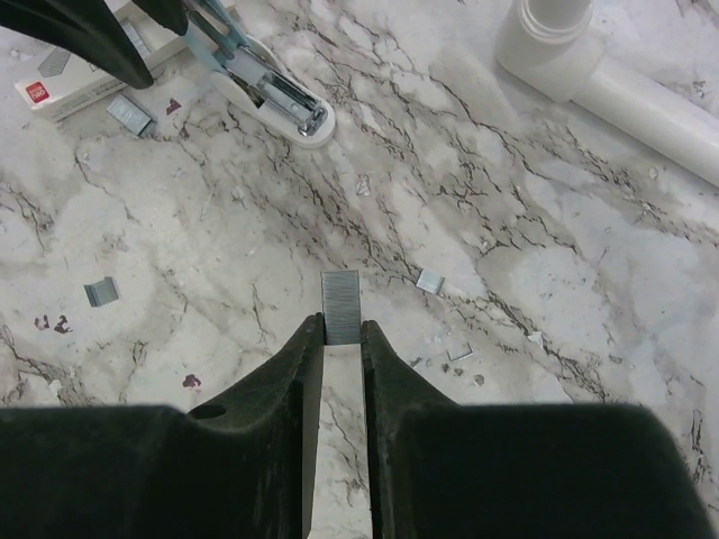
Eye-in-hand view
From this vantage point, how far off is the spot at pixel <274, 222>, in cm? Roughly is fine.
24 cm
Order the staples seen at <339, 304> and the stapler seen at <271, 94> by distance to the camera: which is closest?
the staples
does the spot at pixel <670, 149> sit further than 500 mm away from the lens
no
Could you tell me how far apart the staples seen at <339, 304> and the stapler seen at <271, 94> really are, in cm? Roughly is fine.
14 cm
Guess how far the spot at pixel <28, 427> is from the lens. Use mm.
33 mm
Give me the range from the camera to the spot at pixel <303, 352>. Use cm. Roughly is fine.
11 cm
